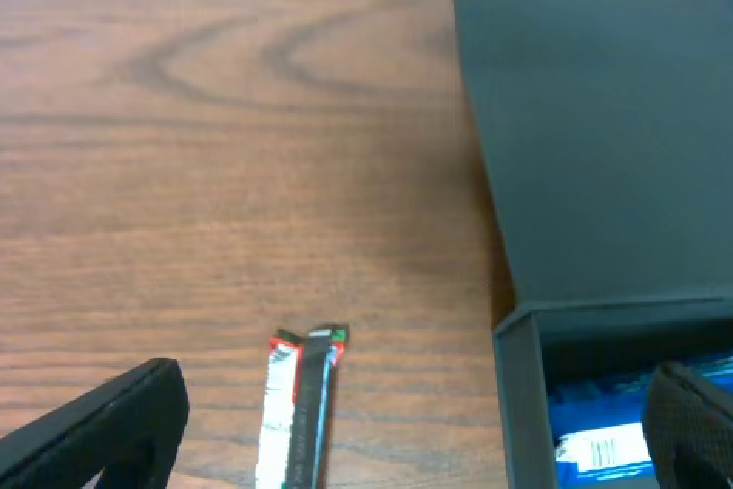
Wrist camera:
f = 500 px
forward distance from the gripper tips along the tool axis to the small red-green stick wrapper @ 303,412 = 10.0 centimeters
up/down move to align with the small red-green stick wrapper @ 303,412 (tool frame) = 11.8 centimeters down
L/R of the small red-green stick wrapper @ 303,412 w.r.t. gripper = left
